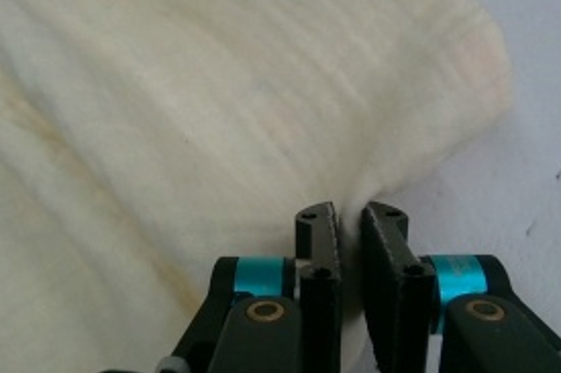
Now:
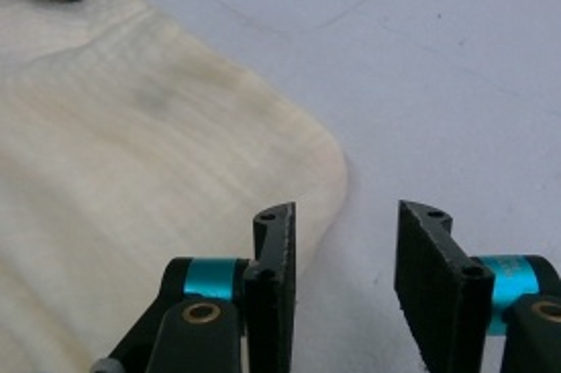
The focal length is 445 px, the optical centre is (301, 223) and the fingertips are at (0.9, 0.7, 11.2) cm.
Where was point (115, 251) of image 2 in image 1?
[202, 162]
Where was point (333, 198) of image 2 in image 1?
[464, 119]
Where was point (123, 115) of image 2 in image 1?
out of view
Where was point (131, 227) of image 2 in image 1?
[221, 133]
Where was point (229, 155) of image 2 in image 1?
[343, 46]
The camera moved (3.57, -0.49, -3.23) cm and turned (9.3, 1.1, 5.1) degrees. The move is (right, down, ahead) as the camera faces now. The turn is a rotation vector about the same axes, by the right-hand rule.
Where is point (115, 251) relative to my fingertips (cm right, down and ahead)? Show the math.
Match in image 1: (202, 162)
Lens distortion: small
Without the rotation = (202, 162) rotated by (-9.3, -1.1, -5.1) degrees = (192, 244)
Disparity in x = 192 - 115 = 77 px
Pixels from centre = 192 - 301 = -109 px
Depth = (focal length * move right - pixels from centre * move ahead) / disparity = (445 * 3.57 - (-109) * (-3.23)) / 77 = (1588.65 - 352.07) / 77 = 1236.58 / 77 = 16.1 cm
Right of the camera = (x - centre x) * depth / focal length = (115 - 301) * 16.1 / 445 = -6.7 cm
Down from the camera = (y - centre y) * depth / focal length = (251 - 223) * 16.1 / 445 = 1.0 cm
Offset = (right, down, depth) - fingertips = (-6.7, 1.0, 16.1) - (0.9, 0.7, 11.2) = (-7.6, 0.3, 4.9) cm
Would closing now pinch that exact spot? no
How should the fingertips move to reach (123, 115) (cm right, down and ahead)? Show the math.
Match in image 1: out of view, so can't triangulate
Depth ≈ 19.9 cm
Right of the camera = (x - centre x) * depth / focal length = (123 - 301) * 19.9 / 445 = -8.0 cm
Down from the camera = (y - centre y) * depth / focal length = (115 - 223) * 19.9 / 445 = -4.8 cm
Offset = (right, down, depth) - fingertips = (-8.0, -4.8, 19.9) - (0.9, 0.7, 11.2) = (-8.9, -5.5, 8.7) cm
Would closing now pinch that exact spot? no
